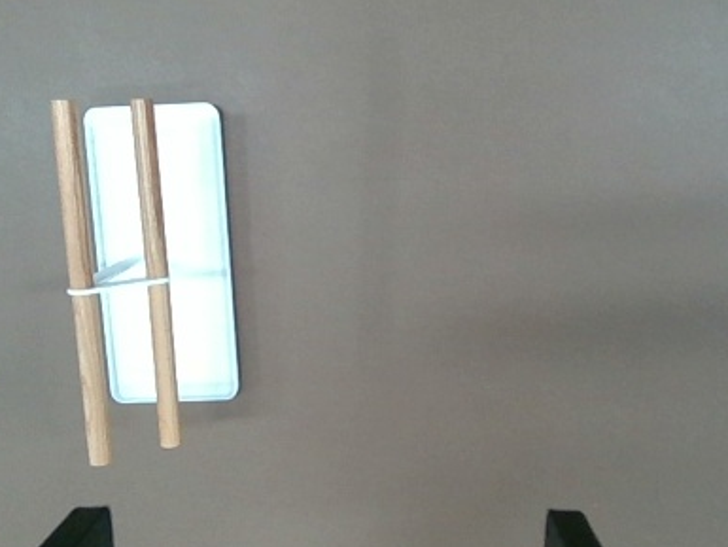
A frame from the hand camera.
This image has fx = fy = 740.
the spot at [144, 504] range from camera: 0.63 m
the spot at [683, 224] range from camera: 0.59 m
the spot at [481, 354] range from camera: 0.61 m
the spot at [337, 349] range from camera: 0.61 m
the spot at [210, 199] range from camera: 0.58 m
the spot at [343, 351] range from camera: 0.61 m
